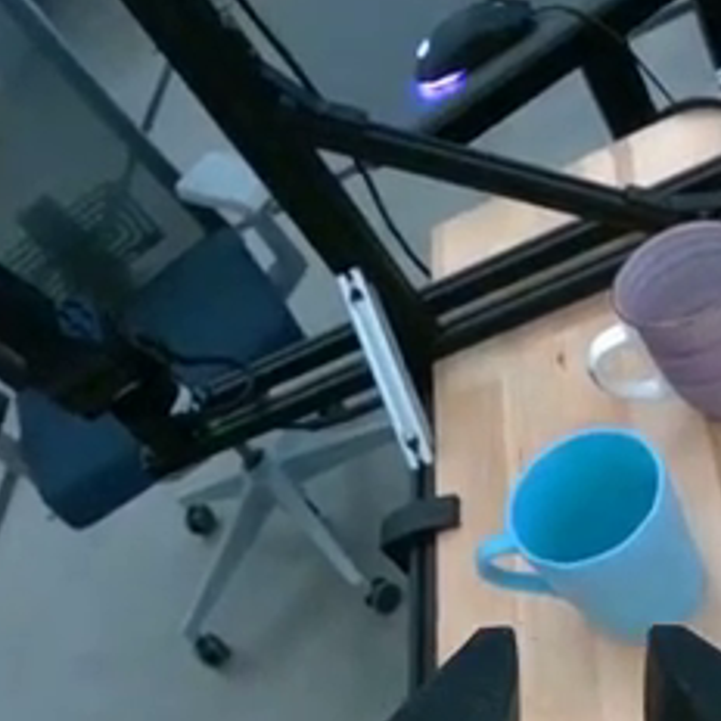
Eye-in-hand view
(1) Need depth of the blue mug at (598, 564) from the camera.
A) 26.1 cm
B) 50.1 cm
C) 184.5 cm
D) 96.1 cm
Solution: B
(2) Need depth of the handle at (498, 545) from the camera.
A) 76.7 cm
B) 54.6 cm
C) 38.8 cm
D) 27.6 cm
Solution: B
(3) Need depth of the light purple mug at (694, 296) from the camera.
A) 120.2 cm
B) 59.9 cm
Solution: B
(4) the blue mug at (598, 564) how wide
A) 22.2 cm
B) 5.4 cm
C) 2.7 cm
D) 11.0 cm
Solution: D
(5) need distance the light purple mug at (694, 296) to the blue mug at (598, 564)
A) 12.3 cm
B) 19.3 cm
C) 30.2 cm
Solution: B
